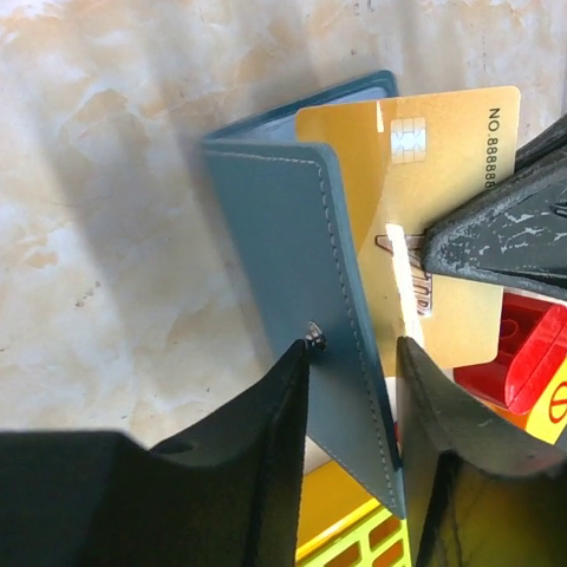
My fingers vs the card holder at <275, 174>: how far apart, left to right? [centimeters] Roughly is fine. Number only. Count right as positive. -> -2
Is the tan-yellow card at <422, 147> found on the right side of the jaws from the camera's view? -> Yes.
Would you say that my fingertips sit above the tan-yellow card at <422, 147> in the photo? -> No.
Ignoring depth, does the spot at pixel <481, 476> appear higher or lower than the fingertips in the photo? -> Lower.
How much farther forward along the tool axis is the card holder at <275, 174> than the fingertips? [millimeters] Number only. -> 17
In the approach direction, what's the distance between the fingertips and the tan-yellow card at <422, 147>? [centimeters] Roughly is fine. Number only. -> 2
